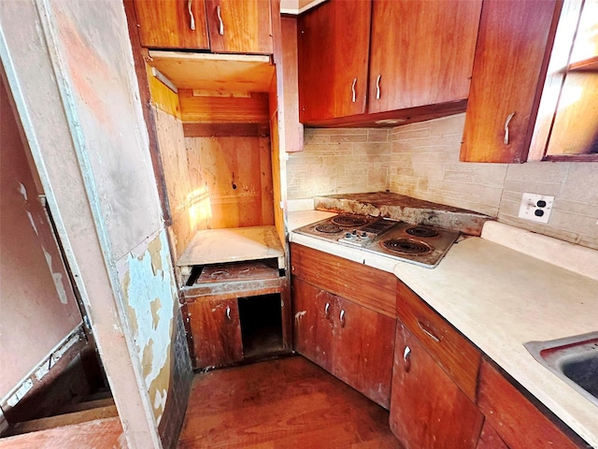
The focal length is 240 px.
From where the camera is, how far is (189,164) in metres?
1.66

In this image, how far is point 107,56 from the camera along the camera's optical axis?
0.81 metres

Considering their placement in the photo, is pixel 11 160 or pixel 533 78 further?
pixel 11 160

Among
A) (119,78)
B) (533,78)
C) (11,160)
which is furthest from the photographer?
(11,160)

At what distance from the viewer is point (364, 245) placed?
1.14m

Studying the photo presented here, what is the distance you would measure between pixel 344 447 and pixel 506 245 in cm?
120

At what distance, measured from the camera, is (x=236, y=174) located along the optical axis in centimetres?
179

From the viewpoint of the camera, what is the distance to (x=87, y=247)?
26.5 inches

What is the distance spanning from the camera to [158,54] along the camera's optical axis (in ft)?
3.37

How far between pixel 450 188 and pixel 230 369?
1.78 m

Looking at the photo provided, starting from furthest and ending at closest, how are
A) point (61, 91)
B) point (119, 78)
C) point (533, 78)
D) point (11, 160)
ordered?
point (11, 160) > point (119, 78) > point (533, 78) > point (61, 91)

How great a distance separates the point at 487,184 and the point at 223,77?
1.54 m

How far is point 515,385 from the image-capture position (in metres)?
0.54

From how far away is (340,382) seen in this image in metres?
1.42

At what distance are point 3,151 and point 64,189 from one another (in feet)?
2.55

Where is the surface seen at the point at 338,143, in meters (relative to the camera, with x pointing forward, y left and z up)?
(1.83, -0.31, 0.62)

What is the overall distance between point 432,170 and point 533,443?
136 cm

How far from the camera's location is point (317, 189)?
1.88 metres

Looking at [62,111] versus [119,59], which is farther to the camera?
[119,59]

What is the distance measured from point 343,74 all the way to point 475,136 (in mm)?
744

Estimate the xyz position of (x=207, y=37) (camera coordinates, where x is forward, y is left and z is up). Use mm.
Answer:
(1026, 395, 808)

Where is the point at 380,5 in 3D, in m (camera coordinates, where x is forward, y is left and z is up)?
(1.09, -0.38, 1.01)
